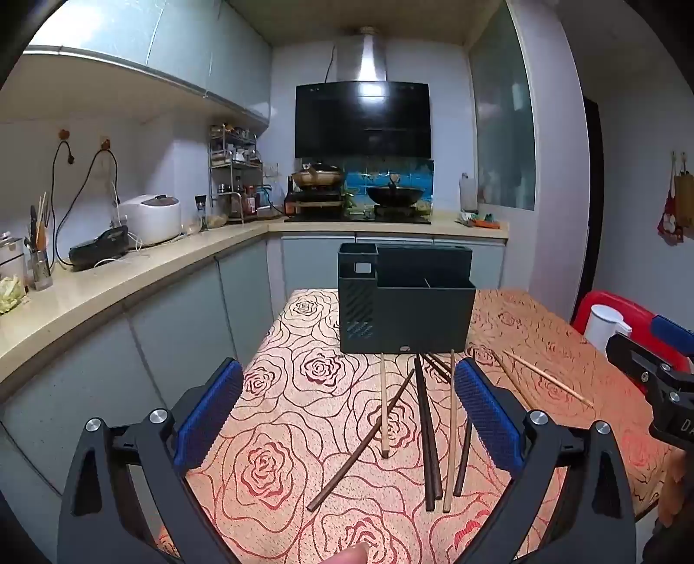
<question>Tell me which of pixel column 535, row 370 and pixel column 158, row 129 sits nearer to the lens.</question>
<answer>Pixel column 535, row 370</answer>
<question>For this image, is the camera closer to pixel column 398, row 351 or not, when compared with pixel column 395, row 157? (Y/N)</question>
<answer>Y</answer>
<question>Give me the depth of pixel column 316, row 304. Round it.</question>
<answer>Approx. 24 inches</answer>
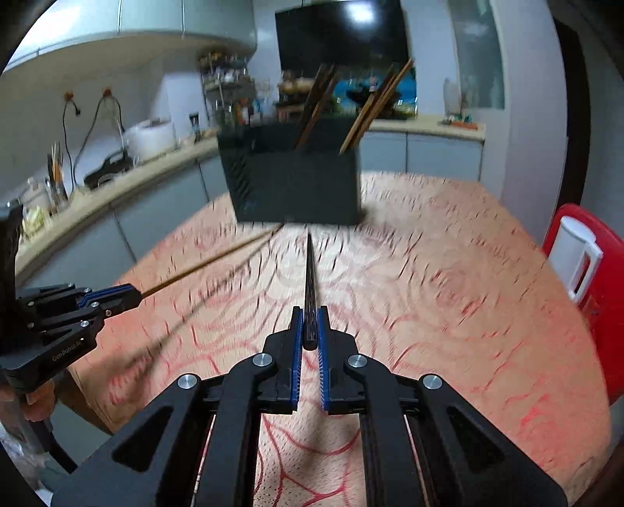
<question>Tell me which of pixel column 280, row 430 and pixel column 226, row 98 sits nearer to the lens.</question>
<answer>Pixel column 280, row 430</answer>
<question>For this image, is the camera closer to pixel column 463, row 178 or not, when compared with pixel column 348, row 108? (Y/N)</question>
<answer>Y</answer>
<question>Give me the depth of pixel column 378, row 159. Round it.</question>
<answer>Approx. 42 inches</answer>
